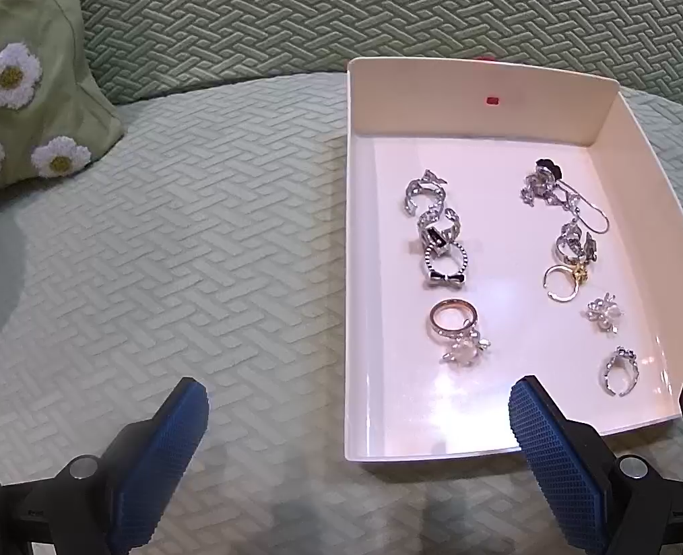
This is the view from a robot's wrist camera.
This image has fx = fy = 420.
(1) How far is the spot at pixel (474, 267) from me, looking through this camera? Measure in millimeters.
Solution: 192 mm
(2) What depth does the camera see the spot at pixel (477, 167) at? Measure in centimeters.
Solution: 22 cm
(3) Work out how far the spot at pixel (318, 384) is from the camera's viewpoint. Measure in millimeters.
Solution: 173 mm
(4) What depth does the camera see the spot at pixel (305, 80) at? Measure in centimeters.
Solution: 27 cm
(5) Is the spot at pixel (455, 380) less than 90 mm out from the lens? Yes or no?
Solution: No
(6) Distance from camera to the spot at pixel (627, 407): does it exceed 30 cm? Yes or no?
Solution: No
